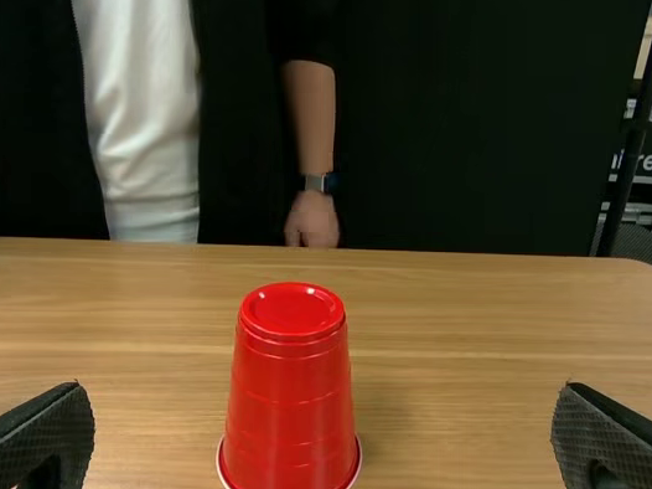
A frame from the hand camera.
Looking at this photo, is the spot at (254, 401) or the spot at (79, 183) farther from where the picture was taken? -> the spot at (79, 183)
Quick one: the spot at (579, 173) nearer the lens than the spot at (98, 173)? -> no
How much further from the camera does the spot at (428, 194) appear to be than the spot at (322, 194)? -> around 23.1 centimetres
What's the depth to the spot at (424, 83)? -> around 83.9 centimetres
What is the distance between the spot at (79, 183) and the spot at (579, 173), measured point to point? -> around 90.4 centimetres
